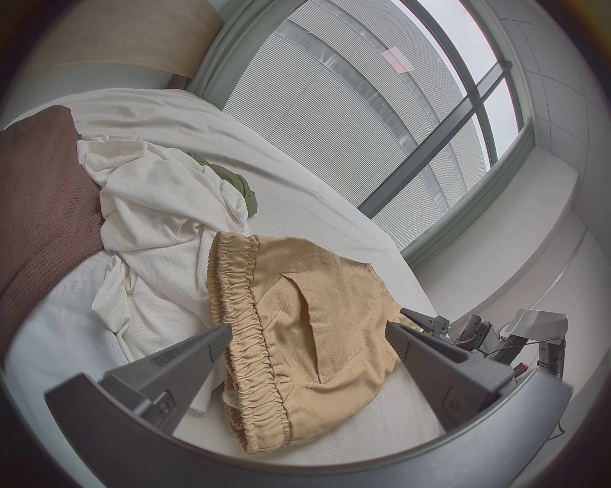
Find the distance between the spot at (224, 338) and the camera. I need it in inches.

The estimated depth of the spot at (224, 338) from the camera is 3.1 in.

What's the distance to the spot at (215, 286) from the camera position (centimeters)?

Relative to the camera, the spot at (215, 286) sits at a depth of 10.2 cm.

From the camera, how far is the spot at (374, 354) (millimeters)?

The z-distance from the camera to the spot at (374, 354) is 187 mm.

